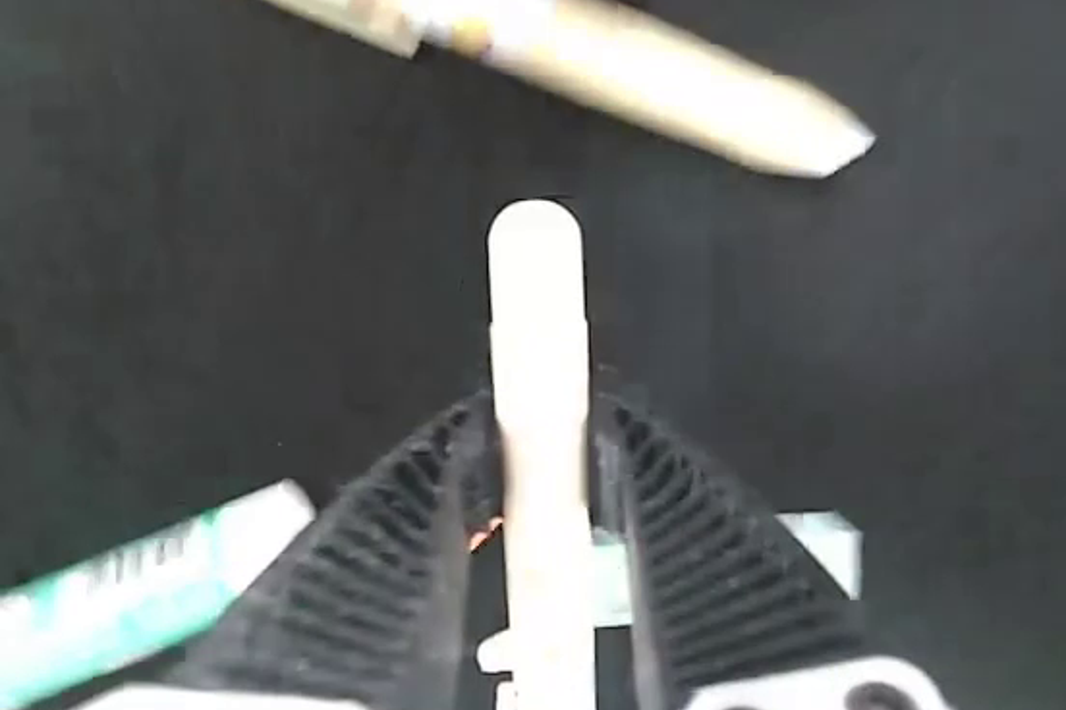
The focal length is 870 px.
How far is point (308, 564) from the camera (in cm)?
9.7
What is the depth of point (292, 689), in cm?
8.1
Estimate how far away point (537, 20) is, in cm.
16.1
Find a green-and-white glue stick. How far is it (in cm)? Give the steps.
Location: (122, 606)
Endpoints: (127, 544), (170, 645)
Span in the image = √((170 − 127)² + (645 − 544)²) = 110 px
Physical span ≈ 2.1 cm
Distance = focal length × physical span / span in the image = 870 × 2.1 / 110 = 16.6 cm
